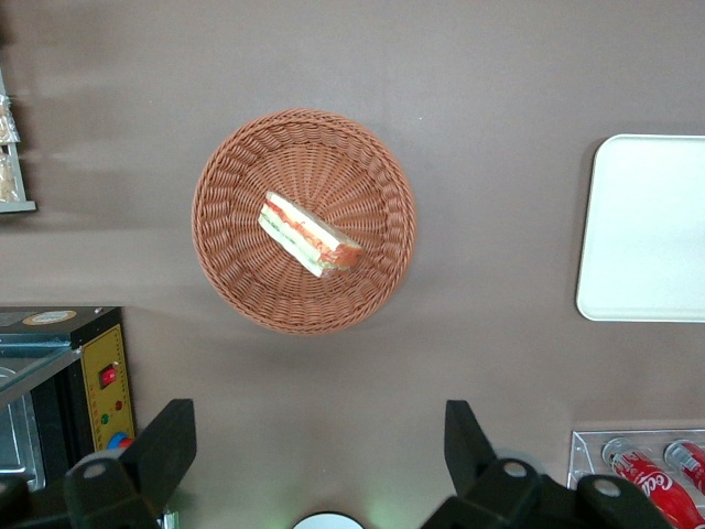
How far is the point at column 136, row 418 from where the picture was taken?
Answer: 67.1 centimetres.
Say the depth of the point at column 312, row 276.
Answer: 61.5 centimetres.
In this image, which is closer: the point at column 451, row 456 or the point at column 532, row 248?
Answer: The point at column 451, row 456.
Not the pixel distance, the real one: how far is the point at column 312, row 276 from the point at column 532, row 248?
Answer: 32.1 centimetres.
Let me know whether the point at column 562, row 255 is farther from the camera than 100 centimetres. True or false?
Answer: False.
